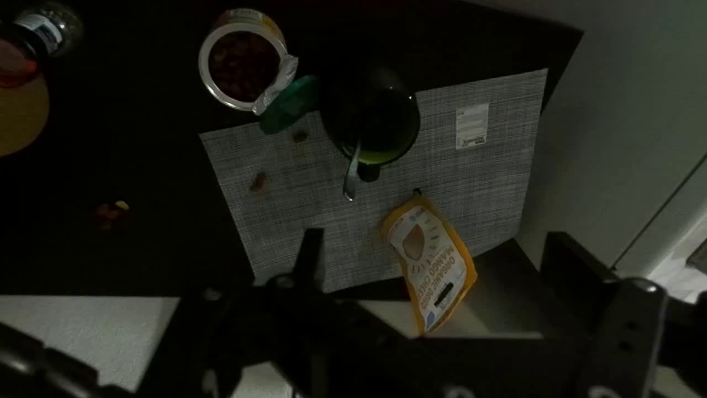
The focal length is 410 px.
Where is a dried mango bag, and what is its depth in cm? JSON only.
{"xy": [433, 266], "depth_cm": 52.8}
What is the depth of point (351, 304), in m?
0.098
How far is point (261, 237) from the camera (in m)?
0.598
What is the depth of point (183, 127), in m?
0.477
